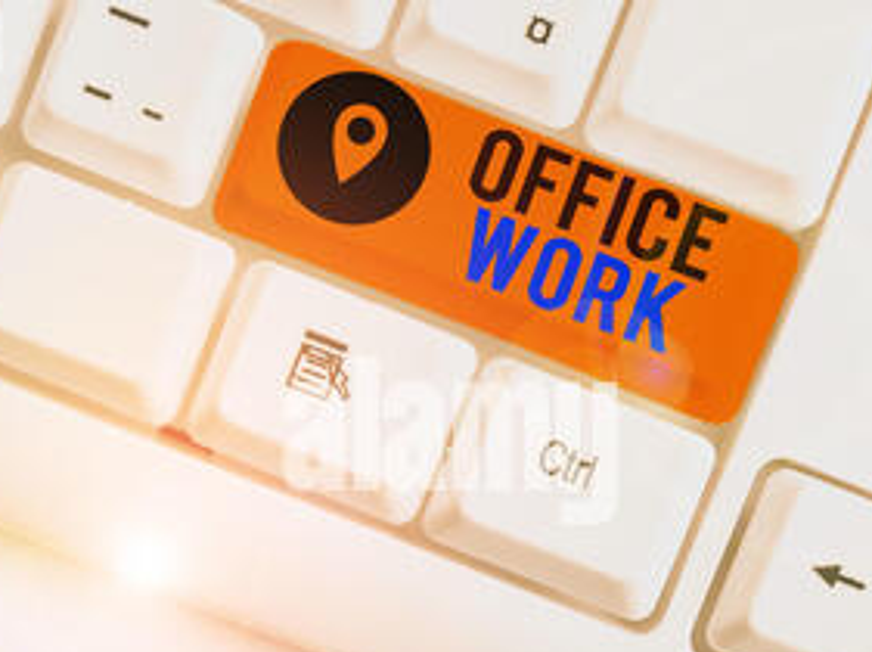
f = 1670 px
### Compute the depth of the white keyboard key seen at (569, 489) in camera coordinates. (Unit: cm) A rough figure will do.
Looks like 15 cm.

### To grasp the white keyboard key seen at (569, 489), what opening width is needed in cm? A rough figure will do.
Roughly 2 cm.

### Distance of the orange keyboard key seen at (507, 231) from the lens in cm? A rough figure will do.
I'd say 15 cm.

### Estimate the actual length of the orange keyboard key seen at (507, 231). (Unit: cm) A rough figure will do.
I'd say 5 cm.

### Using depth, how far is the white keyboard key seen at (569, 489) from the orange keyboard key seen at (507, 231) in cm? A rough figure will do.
2 cm or so.

